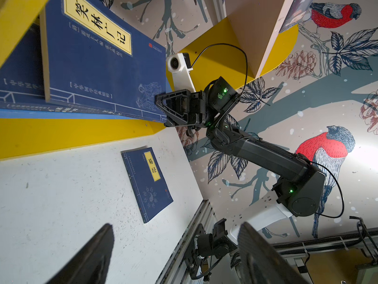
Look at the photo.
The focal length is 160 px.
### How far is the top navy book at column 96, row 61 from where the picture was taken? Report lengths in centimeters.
16.7 cm.

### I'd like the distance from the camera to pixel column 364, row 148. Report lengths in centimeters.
67.0 cm.

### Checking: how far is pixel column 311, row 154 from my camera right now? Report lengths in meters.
0.725 m.

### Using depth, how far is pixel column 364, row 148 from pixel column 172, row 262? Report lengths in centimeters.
80.4 cm.

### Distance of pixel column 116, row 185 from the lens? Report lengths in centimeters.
37.7 cm.

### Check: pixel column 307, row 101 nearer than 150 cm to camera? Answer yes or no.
Yes.

